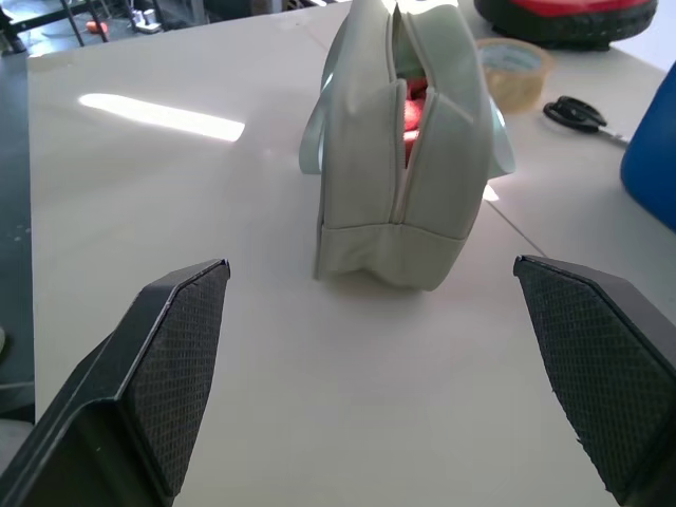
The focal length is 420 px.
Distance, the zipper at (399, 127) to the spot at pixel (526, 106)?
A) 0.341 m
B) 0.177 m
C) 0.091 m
A
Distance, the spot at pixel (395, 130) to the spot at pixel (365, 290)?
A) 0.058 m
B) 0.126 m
B
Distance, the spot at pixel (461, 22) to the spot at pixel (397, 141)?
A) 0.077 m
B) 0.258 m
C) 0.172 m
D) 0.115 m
D
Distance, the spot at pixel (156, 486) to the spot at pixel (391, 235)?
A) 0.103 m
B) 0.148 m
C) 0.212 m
C
